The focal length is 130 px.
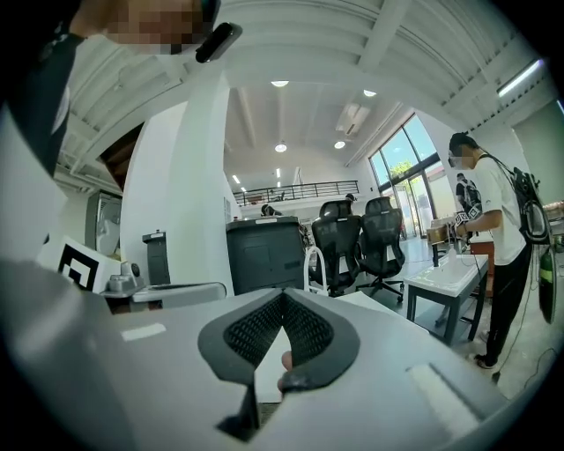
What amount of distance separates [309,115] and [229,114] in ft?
10.518

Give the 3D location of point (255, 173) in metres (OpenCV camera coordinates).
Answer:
(-1.401, -2.396, 6.195)

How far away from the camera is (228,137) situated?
17.070ft

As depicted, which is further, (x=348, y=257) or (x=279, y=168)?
(x=279, y=168)

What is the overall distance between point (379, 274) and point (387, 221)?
22.06 inches

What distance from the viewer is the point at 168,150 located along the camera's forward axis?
122.0cm

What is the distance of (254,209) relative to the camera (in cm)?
526.1

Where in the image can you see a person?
[493,221]

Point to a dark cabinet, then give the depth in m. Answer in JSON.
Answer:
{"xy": [264, 251], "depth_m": 0.800}

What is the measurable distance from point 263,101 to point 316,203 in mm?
4809

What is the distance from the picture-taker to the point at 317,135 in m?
5.494

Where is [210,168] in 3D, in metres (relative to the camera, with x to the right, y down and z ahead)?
(-0.369, -0.272, 0.590)

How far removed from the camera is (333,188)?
6300mm

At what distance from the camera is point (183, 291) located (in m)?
0.099

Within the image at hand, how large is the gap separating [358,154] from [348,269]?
640.3 centimetres

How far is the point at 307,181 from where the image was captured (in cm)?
629.0

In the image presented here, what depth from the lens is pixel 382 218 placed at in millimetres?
1162

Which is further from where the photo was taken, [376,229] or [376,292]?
[376,292]

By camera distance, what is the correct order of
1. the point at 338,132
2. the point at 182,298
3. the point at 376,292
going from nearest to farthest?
the point at 182,298
the point at 376,292
the point at 338,132
